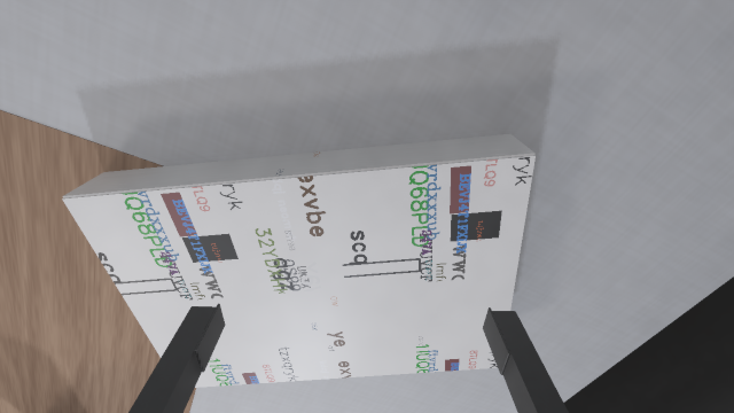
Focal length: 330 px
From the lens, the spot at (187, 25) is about 154 mm away.
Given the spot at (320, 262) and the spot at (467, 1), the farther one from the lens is the spot at (320, 262).
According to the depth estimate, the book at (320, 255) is 181 mm from the camera.
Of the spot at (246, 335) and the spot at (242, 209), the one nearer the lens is the spot at (242, 209).
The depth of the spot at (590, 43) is 159 mm.
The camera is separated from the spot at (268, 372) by 231 mm.
